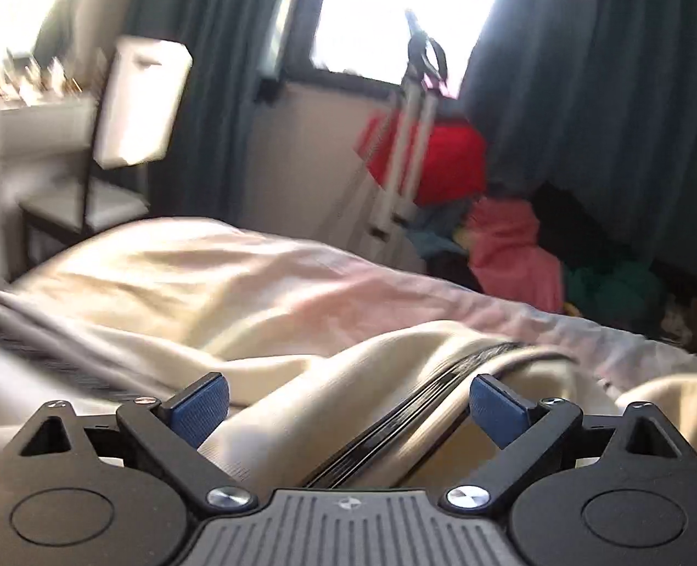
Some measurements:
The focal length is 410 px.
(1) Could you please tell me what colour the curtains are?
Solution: The curtains are dark blue-grey.
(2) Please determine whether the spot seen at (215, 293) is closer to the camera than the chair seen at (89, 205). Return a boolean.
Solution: true
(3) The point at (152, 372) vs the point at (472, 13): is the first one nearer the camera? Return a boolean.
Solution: true
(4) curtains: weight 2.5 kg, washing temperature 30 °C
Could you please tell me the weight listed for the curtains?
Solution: The listed weight of the curtains is 2.5 kg.
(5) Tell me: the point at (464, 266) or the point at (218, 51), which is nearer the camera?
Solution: point at (464, 266)
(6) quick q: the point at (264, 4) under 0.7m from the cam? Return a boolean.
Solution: false
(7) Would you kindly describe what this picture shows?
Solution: A gripper with dark blue pads is held over cream fabric with dark stripes on a bed, with a chair, dark curtains, a bright window and a pile of colourful clothes in the background.
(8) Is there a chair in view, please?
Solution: Yes, there is a chair on the left side of the view.
